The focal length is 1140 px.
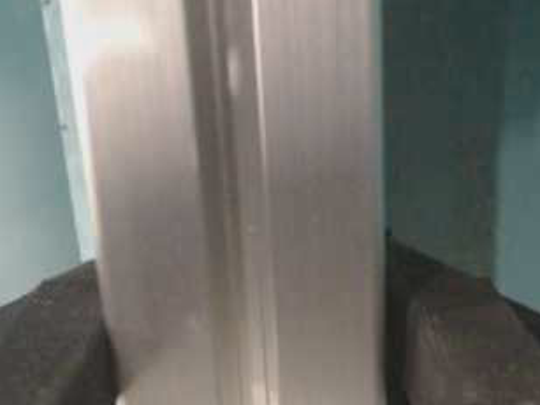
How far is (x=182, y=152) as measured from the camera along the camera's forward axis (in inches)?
4.27

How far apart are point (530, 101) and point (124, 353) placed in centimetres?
7.1

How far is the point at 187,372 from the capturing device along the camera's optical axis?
117mm

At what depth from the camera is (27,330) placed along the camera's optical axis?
0.110 m

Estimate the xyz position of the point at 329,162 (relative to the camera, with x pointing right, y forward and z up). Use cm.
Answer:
(0.6, 10.9, 0.4)

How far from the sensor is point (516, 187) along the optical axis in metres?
0.163

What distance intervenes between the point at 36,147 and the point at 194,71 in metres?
0.066

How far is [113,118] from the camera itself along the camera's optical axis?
4.22 inches

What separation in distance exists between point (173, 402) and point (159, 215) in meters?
0.021

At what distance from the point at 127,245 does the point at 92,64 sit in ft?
0.060

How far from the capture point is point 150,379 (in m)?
0.117

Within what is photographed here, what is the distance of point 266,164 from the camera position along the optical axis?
0.359ft

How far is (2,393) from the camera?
0.093m

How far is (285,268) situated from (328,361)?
1.1cm

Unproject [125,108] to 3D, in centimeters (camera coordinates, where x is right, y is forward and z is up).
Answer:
(-1.3, 10.7, 0.9)

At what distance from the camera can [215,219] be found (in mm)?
113

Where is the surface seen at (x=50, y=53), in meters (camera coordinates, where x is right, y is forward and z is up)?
(-0.031, 0.160, 0.021)

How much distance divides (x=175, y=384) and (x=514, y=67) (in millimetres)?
68
